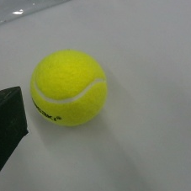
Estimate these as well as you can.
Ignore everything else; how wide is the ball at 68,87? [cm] Around 6.2 cm across.
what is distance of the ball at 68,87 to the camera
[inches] Around 5.2 in.
